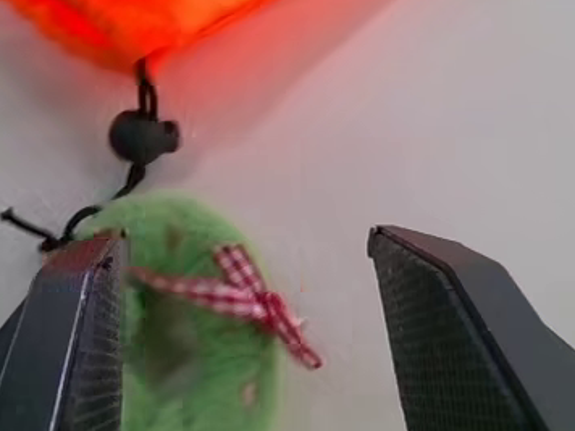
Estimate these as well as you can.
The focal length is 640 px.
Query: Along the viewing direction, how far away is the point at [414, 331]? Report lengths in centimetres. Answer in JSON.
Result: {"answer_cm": 8.9}
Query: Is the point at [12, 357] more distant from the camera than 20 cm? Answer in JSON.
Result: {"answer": false}
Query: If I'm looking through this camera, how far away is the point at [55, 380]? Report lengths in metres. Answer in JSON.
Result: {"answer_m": 0.062}
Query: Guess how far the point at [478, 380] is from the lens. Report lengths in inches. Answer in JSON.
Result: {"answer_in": 2.7}
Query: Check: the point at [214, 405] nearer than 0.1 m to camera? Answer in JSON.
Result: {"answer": false}
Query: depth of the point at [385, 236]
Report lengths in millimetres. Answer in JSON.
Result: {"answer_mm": 105}
